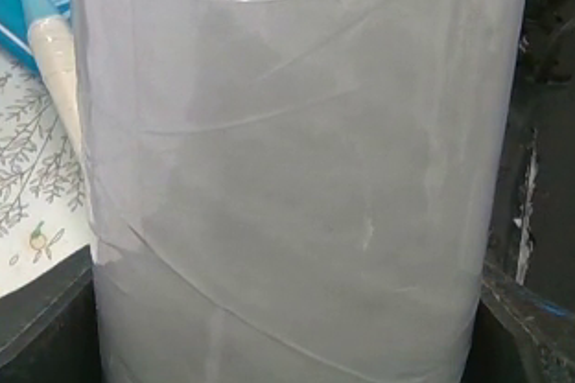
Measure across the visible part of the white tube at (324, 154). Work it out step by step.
Real size: about 5.3 cm
Opposite edges: (87, 154), (496, 154)
Size in the image = 496 - 87 = 409 px
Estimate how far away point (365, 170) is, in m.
0.083
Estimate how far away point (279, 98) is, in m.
0.079
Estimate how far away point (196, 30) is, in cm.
7.8
